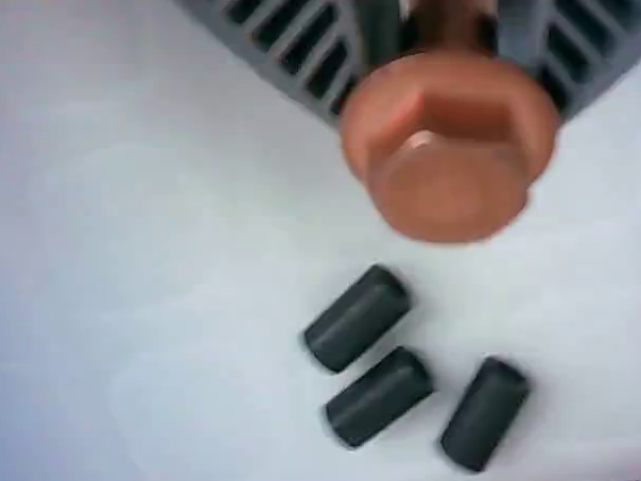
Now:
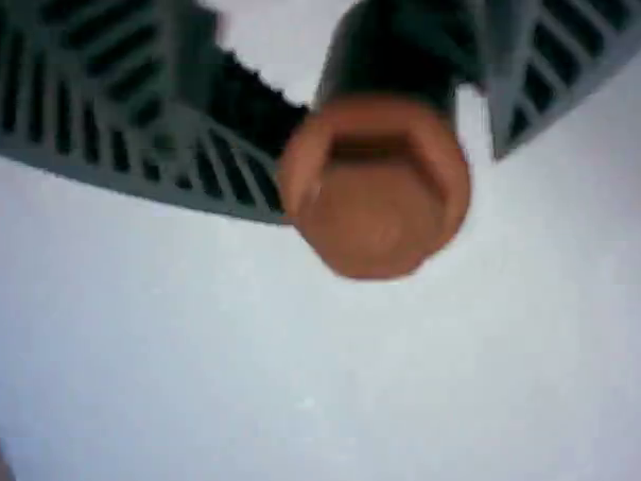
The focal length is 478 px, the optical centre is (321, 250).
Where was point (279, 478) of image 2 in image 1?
out of view
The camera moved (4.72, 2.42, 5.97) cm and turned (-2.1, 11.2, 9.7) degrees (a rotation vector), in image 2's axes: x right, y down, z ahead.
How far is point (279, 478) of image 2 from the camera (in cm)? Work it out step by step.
In image 1: out of view, so can't triangulate
Depth by eye ~ 22.9 cm
